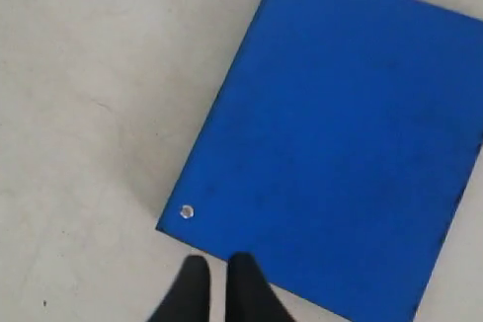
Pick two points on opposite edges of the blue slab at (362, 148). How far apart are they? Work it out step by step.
Real span ≈ 15.2 cm
Endpoints: (220, 89), (463, 190)
Span in the image = √((463 - 220)² + (190 - 89)²) = 263 px
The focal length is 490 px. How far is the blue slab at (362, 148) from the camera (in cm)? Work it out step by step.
Depth = focal length · real span / span in the image = 490 · 15.2 / 263 = 28.3 cm
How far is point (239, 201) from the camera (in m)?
0.290
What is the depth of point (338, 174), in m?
0.283
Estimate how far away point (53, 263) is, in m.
0.326
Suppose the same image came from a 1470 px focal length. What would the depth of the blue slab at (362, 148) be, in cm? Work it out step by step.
Depth = focal length · real span / span in the image = 1470 · 15.2 / 263 = 85.0 cm
